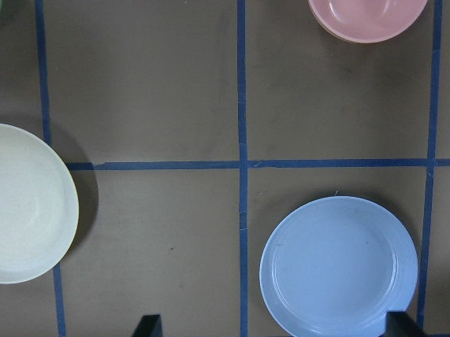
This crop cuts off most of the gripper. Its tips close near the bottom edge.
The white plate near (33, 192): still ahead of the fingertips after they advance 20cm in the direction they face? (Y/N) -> Y.
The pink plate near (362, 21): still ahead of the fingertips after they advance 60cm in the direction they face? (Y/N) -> N.
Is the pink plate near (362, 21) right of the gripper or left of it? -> Right.
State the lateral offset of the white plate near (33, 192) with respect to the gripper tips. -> 27.8cm to the left.
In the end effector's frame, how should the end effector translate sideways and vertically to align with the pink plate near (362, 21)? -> 12.5cm to the right and 22.8cm up.
